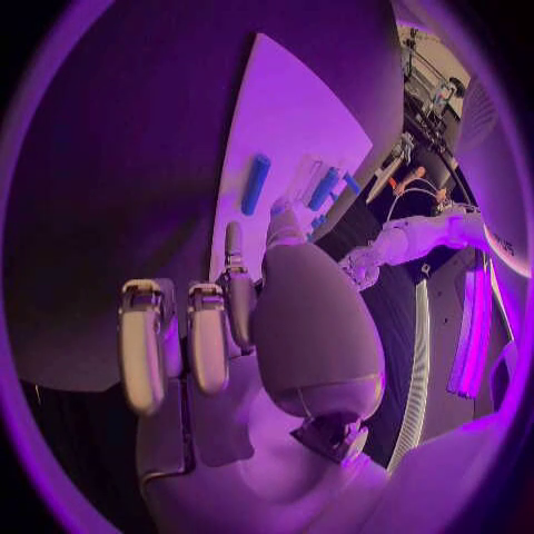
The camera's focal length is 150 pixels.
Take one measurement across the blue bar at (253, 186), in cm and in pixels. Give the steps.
True size: about 4.9 cm
Opposite edges: (244, 212), (264, 156)
Apparent size = sqrt((264 - 244)^2 + (212 - 156)^2) = 59 px
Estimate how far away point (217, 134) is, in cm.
8.7
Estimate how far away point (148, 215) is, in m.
0.092
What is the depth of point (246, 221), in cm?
18.5
